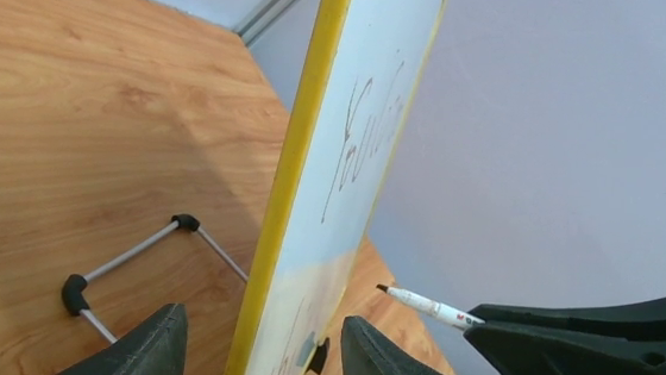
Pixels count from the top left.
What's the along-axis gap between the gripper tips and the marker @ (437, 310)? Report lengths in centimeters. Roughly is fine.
7 cm more.
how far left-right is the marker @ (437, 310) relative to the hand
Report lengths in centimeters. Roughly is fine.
9 cm right.
